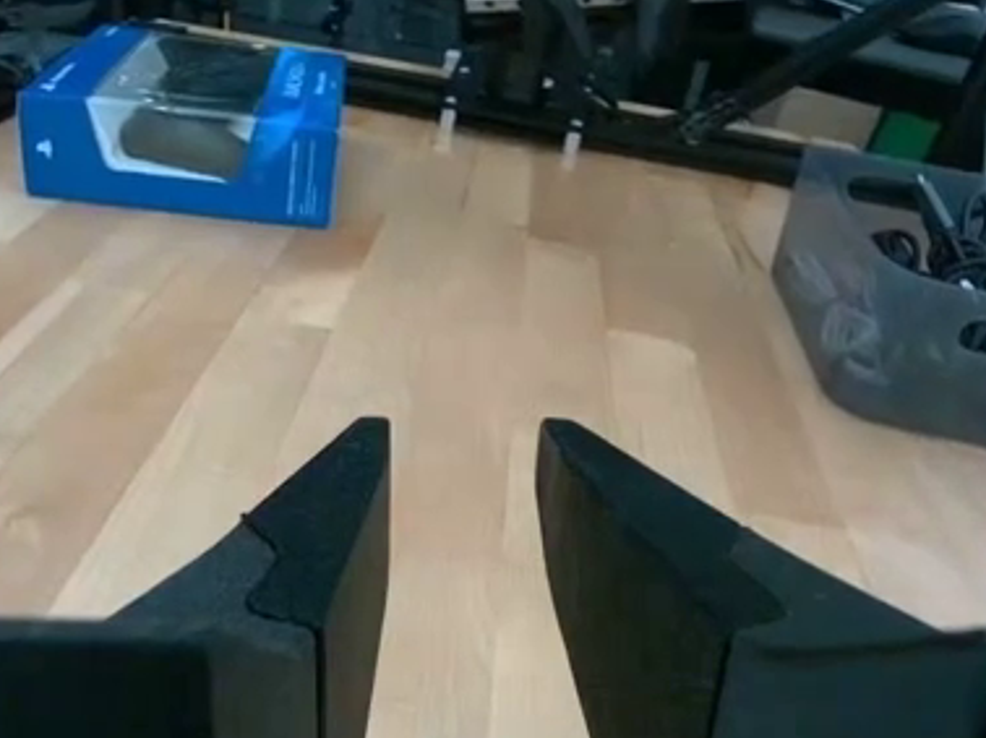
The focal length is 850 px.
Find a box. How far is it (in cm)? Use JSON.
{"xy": [178, 123], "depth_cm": 49.8}
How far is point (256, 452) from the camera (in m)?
0.345
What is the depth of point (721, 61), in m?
1.034
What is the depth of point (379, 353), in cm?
42.1
